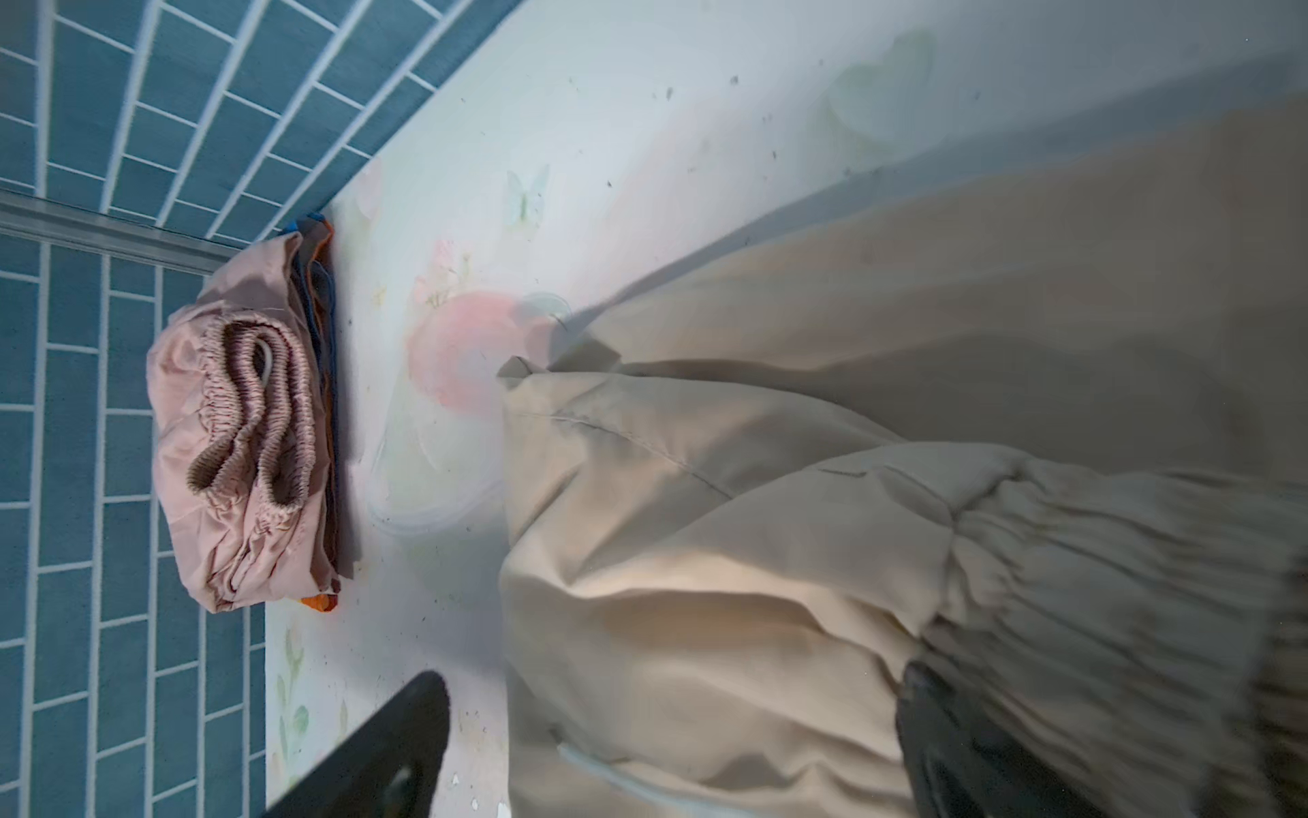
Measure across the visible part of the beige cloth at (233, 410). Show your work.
True span ≈ 30.3 cm
Endpoints: (215, 273), (259, 601)
Apparent span = √((259 - 215)² + (601 - 273)²) = 331 px
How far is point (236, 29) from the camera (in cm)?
31.1
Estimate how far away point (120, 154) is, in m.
0.412
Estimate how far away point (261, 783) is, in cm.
57.4
